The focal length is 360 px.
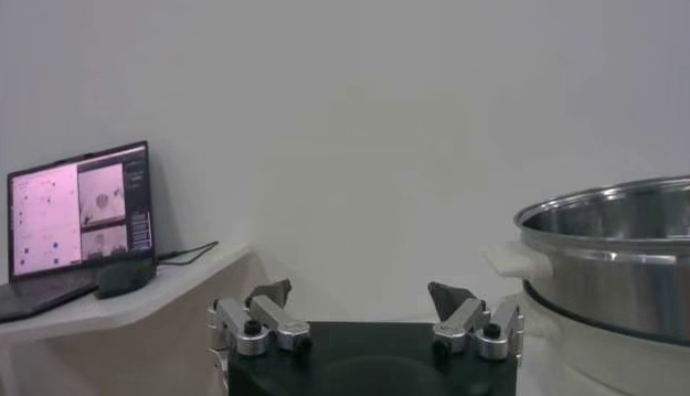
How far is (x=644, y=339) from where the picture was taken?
25.6cm

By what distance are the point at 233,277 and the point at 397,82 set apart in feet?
1.703

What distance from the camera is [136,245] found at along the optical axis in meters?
0.729

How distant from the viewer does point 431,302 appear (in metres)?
0.700

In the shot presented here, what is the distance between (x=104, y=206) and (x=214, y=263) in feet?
1.096

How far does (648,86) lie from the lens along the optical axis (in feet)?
1.935

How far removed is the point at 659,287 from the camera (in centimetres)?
24.2

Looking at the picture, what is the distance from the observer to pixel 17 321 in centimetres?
48.2

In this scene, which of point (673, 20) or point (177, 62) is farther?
point (177, 62)

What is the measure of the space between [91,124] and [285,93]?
460mm

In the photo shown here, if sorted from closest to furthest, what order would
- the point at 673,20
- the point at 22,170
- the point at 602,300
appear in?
the point at 602,300, the point at 673,20, the point at 22,170

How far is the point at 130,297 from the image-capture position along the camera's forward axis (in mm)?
486

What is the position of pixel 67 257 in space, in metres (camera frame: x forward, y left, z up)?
(0.762, 0.584, -0.125)

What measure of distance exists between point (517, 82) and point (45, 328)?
0.779 metres

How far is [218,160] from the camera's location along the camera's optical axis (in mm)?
758

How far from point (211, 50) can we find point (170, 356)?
26.44 inches

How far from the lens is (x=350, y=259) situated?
723mm

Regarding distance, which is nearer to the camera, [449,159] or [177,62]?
[449,159]

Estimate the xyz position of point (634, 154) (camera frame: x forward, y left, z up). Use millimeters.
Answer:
(604, -490, 73)

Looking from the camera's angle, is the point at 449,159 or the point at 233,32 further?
the point at 233,32

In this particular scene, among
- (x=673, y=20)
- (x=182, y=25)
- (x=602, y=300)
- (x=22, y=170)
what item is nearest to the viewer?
(x=602, y=300)

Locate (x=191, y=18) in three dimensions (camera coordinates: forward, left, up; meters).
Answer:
(0.740, 0.314, 0.367)

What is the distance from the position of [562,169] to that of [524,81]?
0.552ft
